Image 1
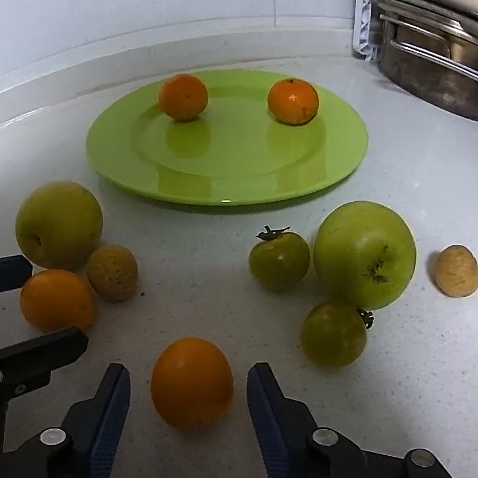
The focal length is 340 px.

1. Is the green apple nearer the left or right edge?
right
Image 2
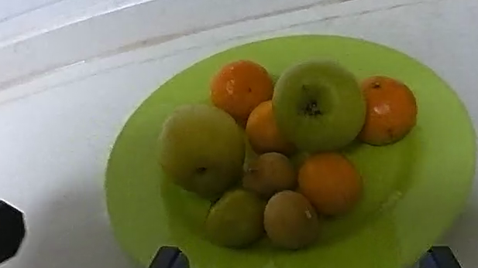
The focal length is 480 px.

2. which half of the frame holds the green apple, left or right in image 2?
right
